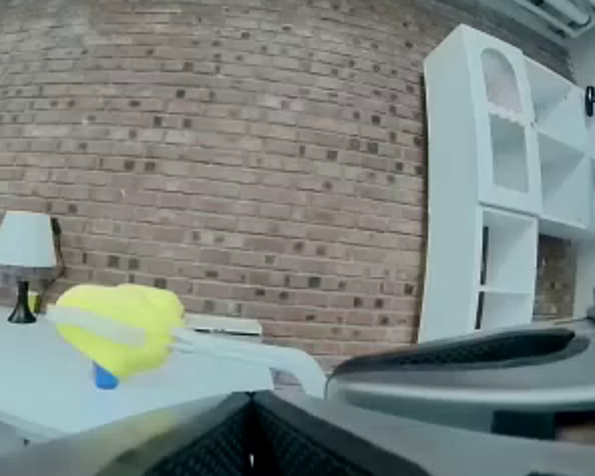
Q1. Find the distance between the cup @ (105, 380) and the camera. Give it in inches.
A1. The cup @ (105, 380) sits about 19.5 in away.

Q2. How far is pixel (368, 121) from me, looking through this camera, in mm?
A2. Around 1172 mm.

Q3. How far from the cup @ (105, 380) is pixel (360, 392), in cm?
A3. I get 60.7 cm.

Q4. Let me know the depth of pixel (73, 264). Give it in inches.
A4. Roughly 35.1 in.

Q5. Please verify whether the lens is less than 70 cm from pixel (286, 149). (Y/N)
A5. N

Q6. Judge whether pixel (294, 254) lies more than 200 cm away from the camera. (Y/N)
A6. N

